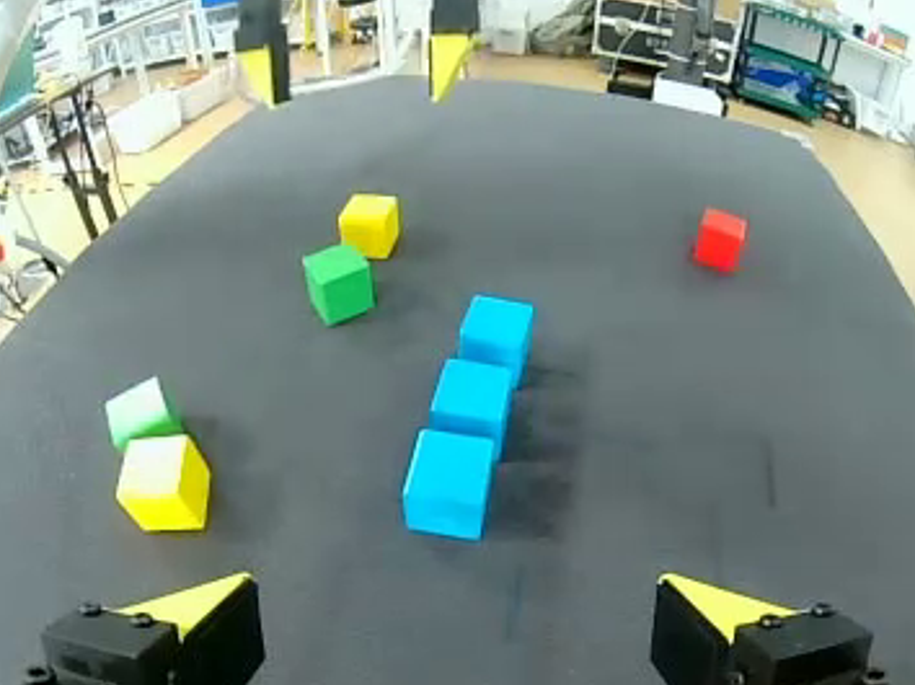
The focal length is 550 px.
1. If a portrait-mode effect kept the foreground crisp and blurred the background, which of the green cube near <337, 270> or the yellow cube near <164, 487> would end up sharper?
the yellow cube
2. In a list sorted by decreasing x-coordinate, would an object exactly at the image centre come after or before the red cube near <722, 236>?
after
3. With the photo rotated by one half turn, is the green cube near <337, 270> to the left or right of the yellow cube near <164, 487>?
left
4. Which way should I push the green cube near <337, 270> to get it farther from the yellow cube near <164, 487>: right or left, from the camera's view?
right
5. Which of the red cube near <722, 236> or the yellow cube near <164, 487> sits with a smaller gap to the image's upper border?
the red cube
